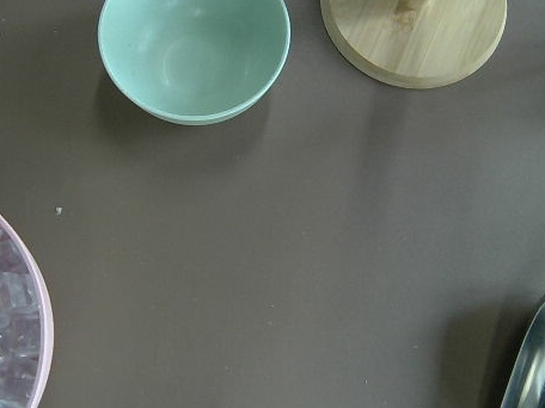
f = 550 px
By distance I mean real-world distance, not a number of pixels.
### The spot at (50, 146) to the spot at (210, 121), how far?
about 13.5 cm

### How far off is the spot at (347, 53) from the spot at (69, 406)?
about 33.5 cm

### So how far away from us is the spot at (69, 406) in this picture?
about 37.8 cm

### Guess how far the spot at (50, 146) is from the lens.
about 41.5 cm

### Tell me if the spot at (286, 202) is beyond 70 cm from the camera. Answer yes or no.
no

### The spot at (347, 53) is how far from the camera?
about 44.2 cm

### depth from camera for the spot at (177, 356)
about 39.0 cm

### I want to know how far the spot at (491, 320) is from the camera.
about 41.2 cm

